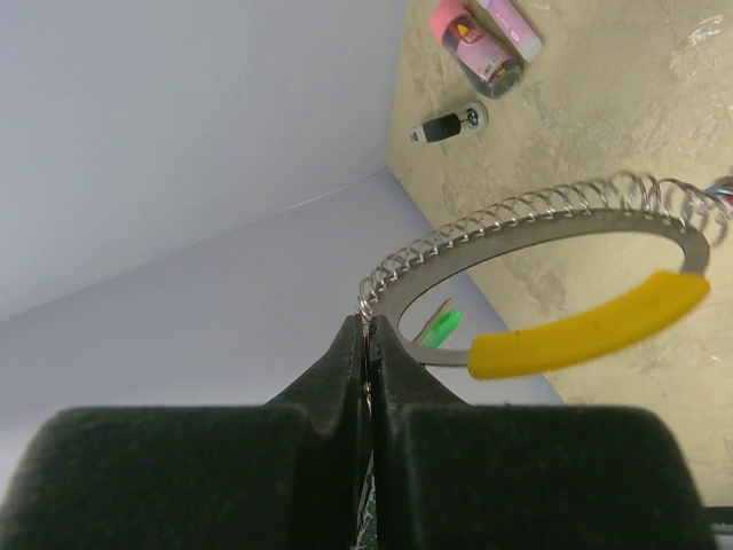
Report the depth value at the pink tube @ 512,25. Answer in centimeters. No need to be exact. 45
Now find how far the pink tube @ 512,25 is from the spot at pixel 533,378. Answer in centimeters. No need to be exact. 51
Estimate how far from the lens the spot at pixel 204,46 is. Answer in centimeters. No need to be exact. 52
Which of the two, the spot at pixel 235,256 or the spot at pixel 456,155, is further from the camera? spot at pixel 235,256
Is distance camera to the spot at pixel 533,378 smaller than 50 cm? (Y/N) N
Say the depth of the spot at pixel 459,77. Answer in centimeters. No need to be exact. 57
